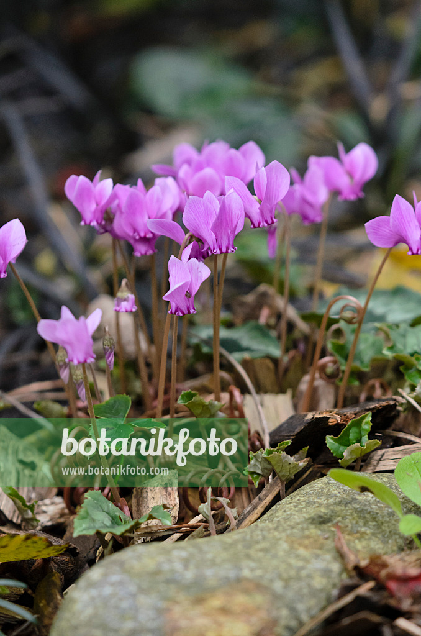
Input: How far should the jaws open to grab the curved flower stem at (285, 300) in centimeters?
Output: Width-wise, the curved flower stem at (285, 300) comes in at 0.2 centimetres.
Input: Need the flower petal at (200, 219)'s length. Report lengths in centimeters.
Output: The longest side of the flower petal at (200, 219) is approximately 2.1 centimetres.
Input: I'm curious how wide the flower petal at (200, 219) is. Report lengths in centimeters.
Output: For the flower petal at (200, 219), the width is 1.3 centimetres.
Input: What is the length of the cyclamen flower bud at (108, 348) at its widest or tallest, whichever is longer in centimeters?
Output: In the real world, the longest dimension of the cyclamen flower bud at (108, 348) is about 1.8 centimetres.
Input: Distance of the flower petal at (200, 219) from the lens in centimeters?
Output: The range from the camera to the flower petal at (200, 219) is 32.2 centimetres.
